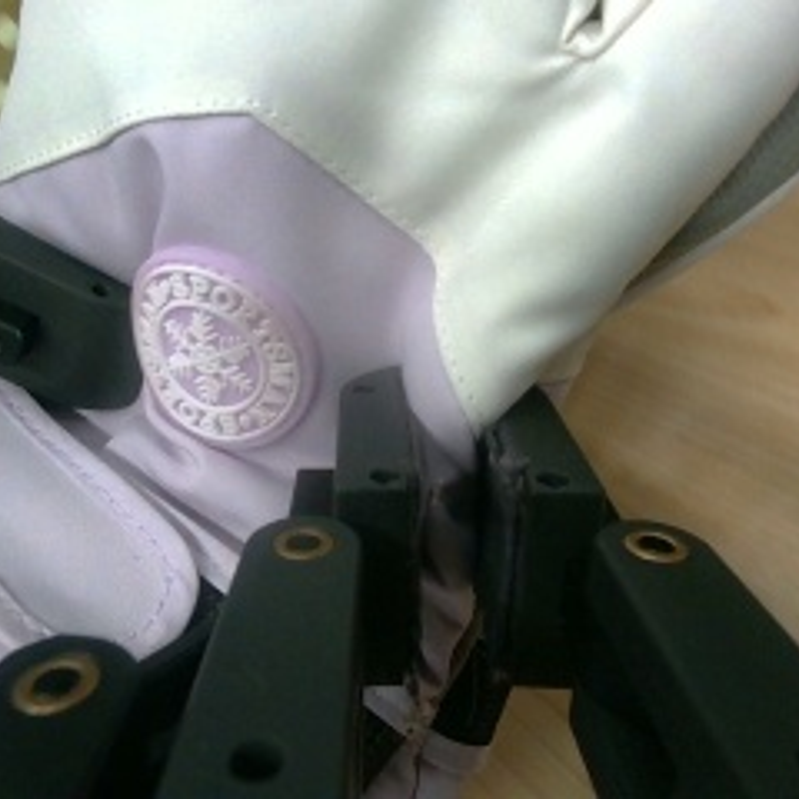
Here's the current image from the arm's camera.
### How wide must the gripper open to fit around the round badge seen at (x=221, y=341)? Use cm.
2.3

